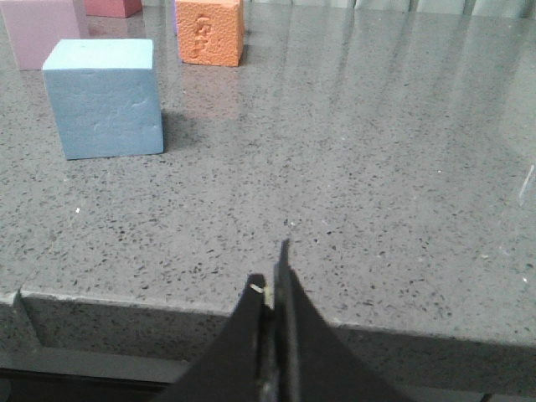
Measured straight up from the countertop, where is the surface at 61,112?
3.3cm
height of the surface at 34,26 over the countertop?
4.0cm
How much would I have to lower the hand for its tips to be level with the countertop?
4.6cm
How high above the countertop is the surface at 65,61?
5.8cm
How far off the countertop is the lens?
13.9cm
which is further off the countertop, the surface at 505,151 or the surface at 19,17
The surface at 19,17
